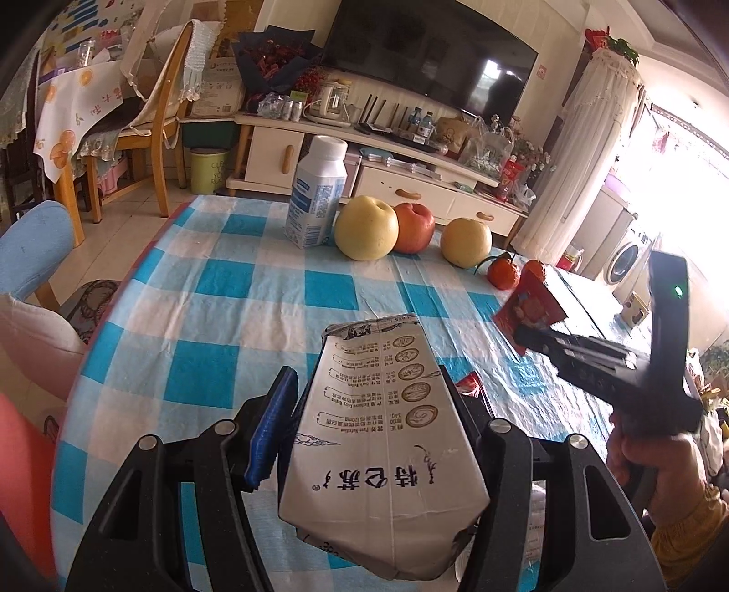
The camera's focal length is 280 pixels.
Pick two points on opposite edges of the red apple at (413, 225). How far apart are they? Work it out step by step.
Real size ≈ 7.4 cm
Edge pixels: (413, 254), (414, 203)
Size in pixels = √((414 - 413)² + (254 - 203)²) = 51 px
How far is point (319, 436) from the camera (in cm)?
8.7
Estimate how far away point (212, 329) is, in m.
0.215
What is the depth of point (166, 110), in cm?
69.8
